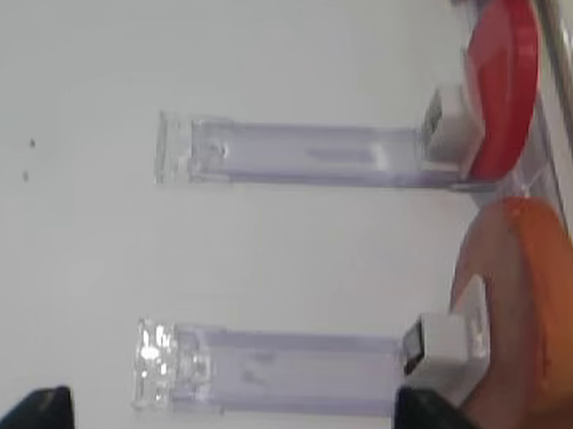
How far is the point at [340, 160] from me, looking through this camera, in centimetres? Just the number. Answer: 38.3
In terms of distance to the camera, which is greater: the point at [88, 281] or the point at [197, 67]? Answer: point at [197, 67]
Next, the distance between the point at [262, 88] and the point at [144, 83]. Use centimetres. Just the number. Answer: 6.1
Need depth of the point at [262, 88] from the camera. Use centimetres. Just the number. Answer: 40.5
What's the distance to the point at [24, 299] from the camera position, in centimetres? Just the number. Answer: 33.0
What's the camera's distance to the point at [107, 302], in centimetres? Just the number. Answer: 33.2
Straight-line distance, the point at [107, 302] to the point at [88, 281], in centimetres? Just the number. Answer: 1.4
please estimate depth for the point at [144, 83]
Use centimetres. Just the number. Answer: 40.1
